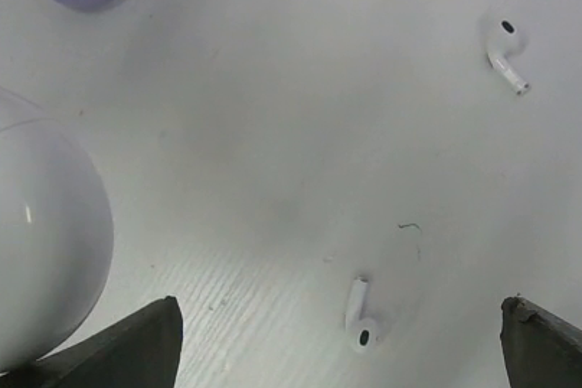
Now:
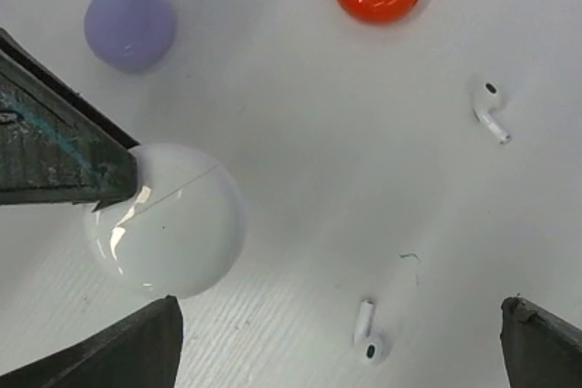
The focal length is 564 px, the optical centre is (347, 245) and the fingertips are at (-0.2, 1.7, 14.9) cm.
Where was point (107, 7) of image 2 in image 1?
out of view
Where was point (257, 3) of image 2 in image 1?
out of view
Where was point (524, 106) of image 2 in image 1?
[546, 49]
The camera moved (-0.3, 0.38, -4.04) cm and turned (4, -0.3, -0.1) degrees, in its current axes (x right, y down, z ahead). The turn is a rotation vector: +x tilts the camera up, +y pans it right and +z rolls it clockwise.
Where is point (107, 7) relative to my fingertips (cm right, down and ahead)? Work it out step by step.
Same point in image 1: out of view, so can't triangulate
Depth by eye ~ 31.3 cm
Right of the camera ~ -13.5 cm
Down from the camera ~ -13.3 cm
Offset = (right, down, depth) - fingertips = (-13.5, -13.3, 31.3) - (-0.2, 1.7, 14.9) = (-13.3, -15.0, 16.4) cm
Would the fingertips close on that exact spot? no
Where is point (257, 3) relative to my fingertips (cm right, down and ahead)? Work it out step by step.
Same point in image 1: out of view, so can't triangulate
Depth by eye ~ 31.8 cm
Right of the camera = (x - centre x) * depth / focal length = (257 - 347) * 31.8 / 564 = -5.1 cm
Down from the camera = (y - centre y) * depth / focal length = (3 - 245) * 31.8 / 564 = -13.6 cm
Offset = (right, down, depth) - fingertips = (-5.1, -13.6, 31.8) - (-0.2, 1.7, 14.9) = (-4.9, -15.3, 16.9) cm
Would the fingertips close on that exact spot? no
